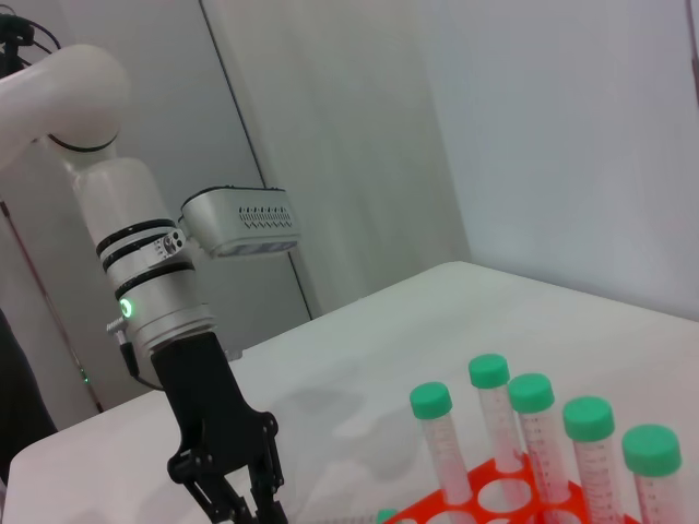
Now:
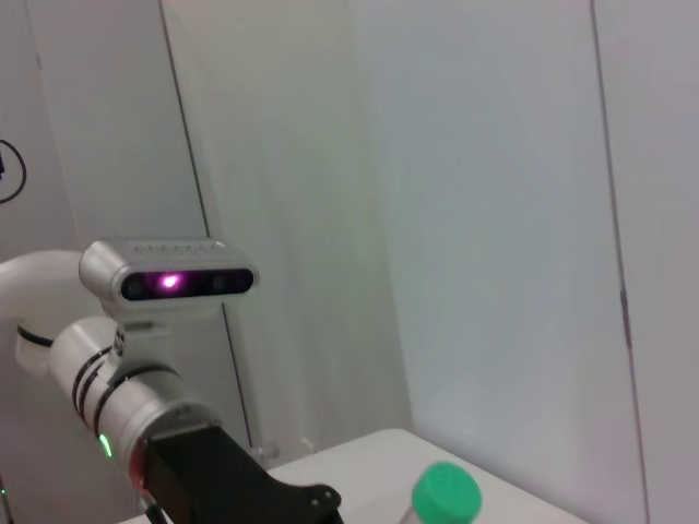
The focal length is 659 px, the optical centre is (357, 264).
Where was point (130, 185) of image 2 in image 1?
[151, 65]
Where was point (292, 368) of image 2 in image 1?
[340, 231]
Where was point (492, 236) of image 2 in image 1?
[539, 33]
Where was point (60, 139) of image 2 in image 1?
[73, 25]
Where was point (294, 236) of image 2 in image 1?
[325, 92]
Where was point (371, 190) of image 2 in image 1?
[401, 23]
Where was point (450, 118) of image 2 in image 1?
out of view
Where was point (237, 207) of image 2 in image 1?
[263, 74]
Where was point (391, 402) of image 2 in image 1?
[443, 246]
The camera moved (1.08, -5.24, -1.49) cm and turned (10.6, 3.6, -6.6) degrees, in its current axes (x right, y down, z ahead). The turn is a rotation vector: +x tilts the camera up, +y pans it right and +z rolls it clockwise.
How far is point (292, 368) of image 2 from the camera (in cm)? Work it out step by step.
Same point in image 1: (340, 231)
Lens distortion: small
Without the rotation = (340, 231) rotated by (-10.6, -3.6, 6.6) degrees = (295, 349)
Shift in y = 349 - 368 = -19 px
Pixels from centre = 349 - 264 = 85 px
Depth = (focal length * move down - pixels from centre * move ahead) / shift = (659 * (-5.24) - 85 * (-1.49)) / (-19) = (-3453.16 - (-126.65)) / (-19) = -3326.51 / (-19) = 175.1 cm
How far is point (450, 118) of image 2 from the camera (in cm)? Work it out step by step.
Same point in image 1: out of view, so can't triangulate
Depth by eye ~ 74.1 cm
